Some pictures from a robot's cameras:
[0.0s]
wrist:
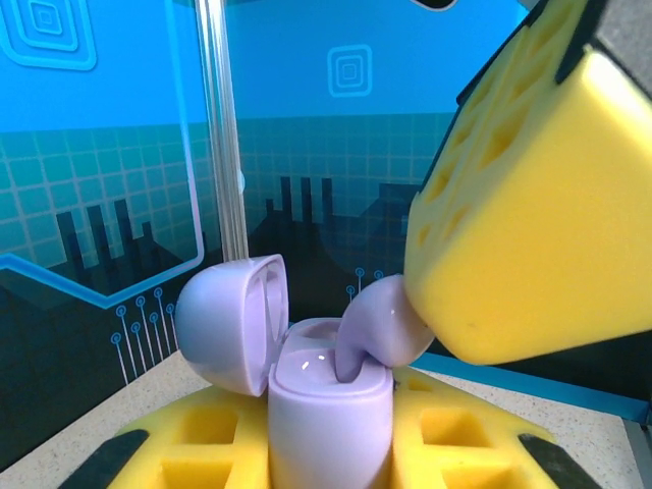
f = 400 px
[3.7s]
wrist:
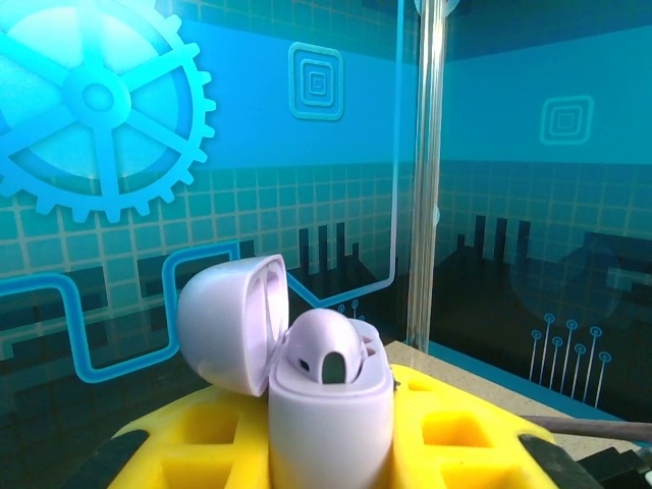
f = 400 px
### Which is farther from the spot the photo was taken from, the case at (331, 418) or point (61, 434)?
point (61, 434)

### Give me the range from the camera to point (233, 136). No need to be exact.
around 23 inches

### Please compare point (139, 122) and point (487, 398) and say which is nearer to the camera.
point (139, 122)

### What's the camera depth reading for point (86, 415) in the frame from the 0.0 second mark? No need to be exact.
around 23 inches

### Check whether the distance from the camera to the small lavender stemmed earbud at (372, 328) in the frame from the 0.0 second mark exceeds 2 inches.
yes

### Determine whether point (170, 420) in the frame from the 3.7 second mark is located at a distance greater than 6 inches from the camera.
no

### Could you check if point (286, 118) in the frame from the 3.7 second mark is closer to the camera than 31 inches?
yes

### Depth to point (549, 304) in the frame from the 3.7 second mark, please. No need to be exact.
around 28 inches

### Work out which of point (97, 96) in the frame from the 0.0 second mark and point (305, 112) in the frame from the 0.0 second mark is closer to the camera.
point (97, 96) in the frame from the 0.0 second mark

